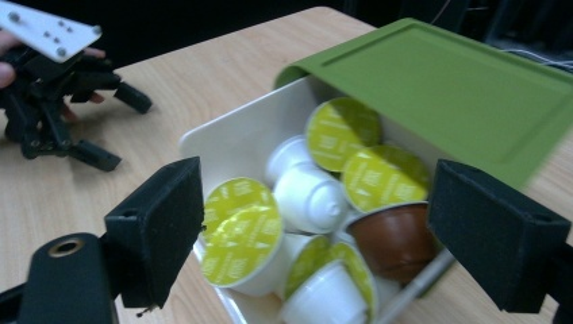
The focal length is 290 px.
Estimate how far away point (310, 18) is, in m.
0.574
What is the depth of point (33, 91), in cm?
26.3
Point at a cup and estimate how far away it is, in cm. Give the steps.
Pixel: (307, 192)
Edges: (299, 166), (322, 232)
Size in pixels = √((322 - 299)² + (232 - 166)²) = 70 px
Physical size ≈ 4.7 cm
Depth = focal length · physical size / size in pixels = 290 · 4.7 / 70 = 19.5 cm
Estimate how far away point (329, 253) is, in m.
0.195
